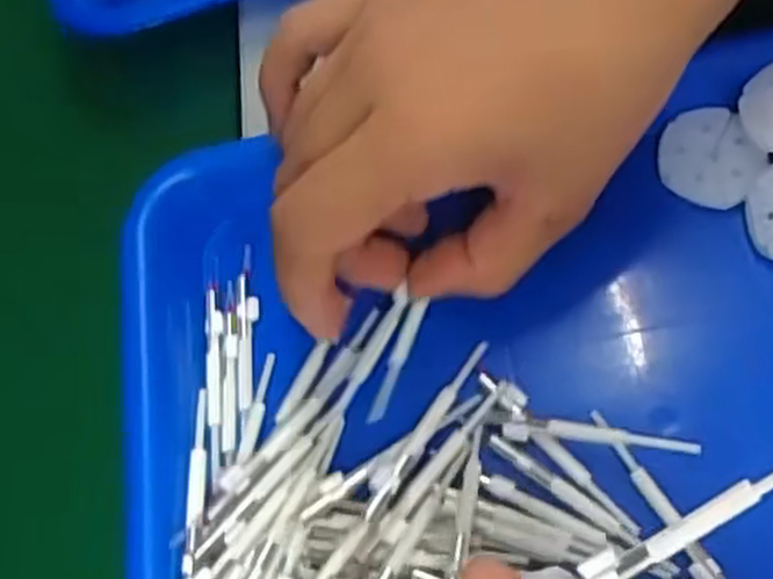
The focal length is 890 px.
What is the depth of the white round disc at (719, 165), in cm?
32.3
